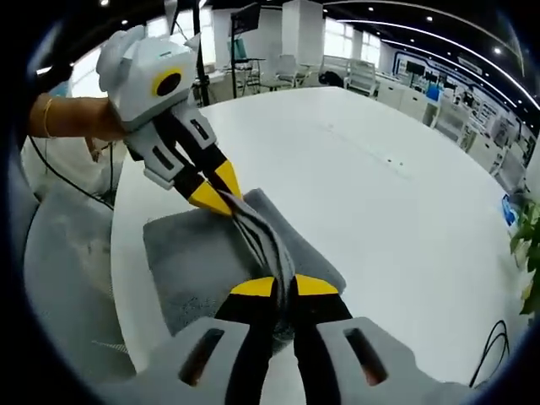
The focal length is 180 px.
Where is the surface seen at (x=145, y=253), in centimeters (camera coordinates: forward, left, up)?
(20.0, 19.8, -8.4)

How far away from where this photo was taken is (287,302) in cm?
9.8

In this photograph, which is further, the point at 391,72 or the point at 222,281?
the point at 391,72

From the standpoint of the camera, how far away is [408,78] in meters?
3.385

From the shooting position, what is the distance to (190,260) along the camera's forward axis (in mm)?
177

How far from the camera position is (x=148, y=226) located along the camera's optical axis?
0.211m

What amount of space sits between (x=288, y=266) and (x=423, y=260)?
0.220 meters

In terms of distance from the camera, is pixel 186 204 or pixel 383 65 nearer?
pixel 186 204

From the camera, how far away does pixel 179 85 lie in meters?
0.109

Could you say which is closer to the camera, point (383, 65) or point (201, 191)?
point (201, 191)

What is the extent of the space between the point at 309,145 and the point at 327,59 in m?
2.907

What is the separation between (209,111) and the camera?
60.6 cm

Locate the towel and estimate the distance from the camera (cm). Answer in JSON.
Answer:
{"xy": [194, 261], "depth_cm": 17.6}

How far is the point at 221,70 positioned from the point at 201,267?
10.241 ft

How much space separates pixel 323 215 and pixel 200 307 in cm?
19.8

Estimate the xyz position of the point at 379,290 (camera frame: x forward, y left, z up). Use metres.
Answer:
(0.167, -0.120, -0.112)

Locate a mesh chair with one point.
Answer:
(59, 278)

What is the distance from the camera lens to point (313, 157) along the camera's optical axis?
355 millimetres

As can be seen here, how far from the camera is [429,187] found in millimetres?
292
